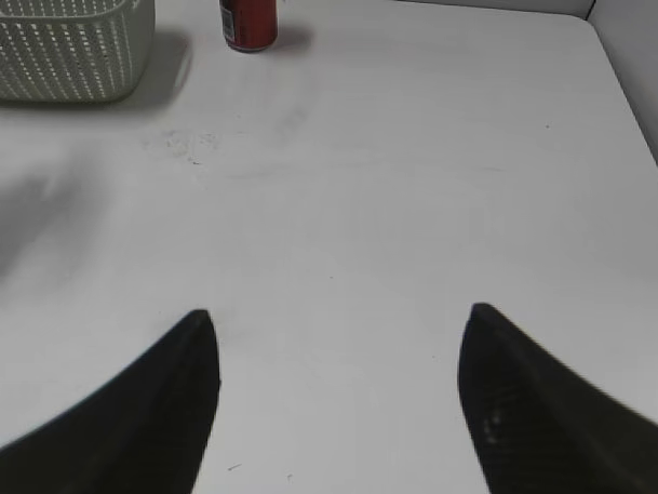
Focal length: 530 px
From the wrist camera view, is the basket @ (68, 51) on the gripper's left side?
yes

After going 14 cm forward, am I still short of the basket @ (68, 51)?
yes

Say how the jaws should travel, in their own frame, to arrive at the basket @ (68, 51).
left by 17.1 cm, up by 4.1 cm and forward by 26.8 cm

